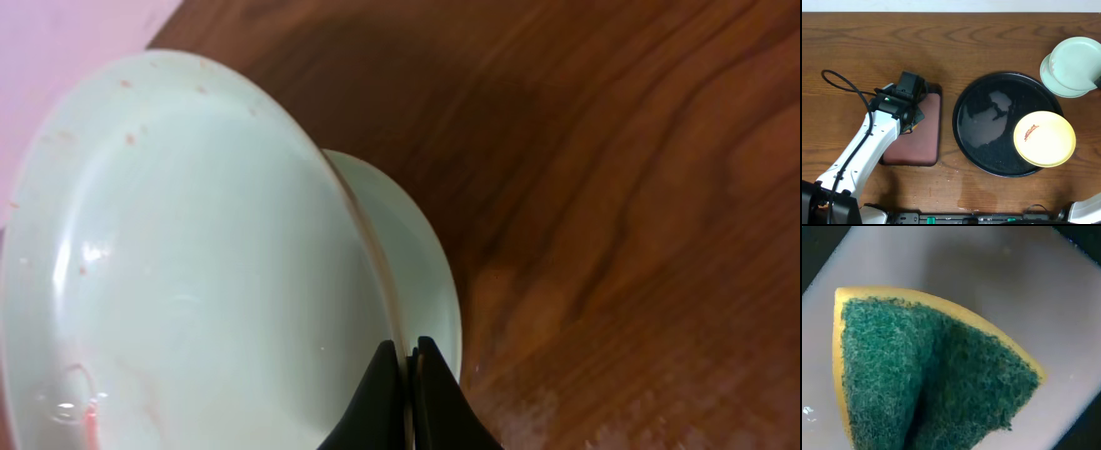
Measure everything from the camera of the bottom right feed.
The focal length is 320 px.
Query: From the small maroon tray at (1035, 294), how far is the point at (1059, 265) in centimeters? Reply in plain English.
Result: From the small maroon tray at (1035, 294) to the point at (1059, 265) it is 2.1 cm.
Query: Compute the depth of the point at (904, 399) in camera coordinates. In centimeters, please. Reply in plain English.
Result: Along the camera's viewing axis, the point at (904, 399) is 7.7 cm out.
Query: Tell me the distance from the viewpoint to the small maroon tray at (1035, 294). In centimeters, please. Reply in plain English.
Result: The distance from the camera to the small maroon tray at (1035, 294) is 19.2 cm.
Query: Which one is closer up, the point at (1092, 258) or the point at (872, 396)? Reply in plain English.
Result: From the camera's viewpoint, the closer of the point at (1092, 258) and the point at (872, 396) is the point at (872, 396).
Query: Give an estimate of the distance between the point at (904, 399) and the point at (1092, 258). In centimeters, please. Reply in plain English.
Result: The actual distance between the point at (904, 399) and the point at (1092, 258) is close to 16.0 cm.
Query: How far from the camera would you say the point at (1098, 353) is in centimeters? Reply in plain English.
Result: The depth at the point at (1098, 353) is 20.2 cm.
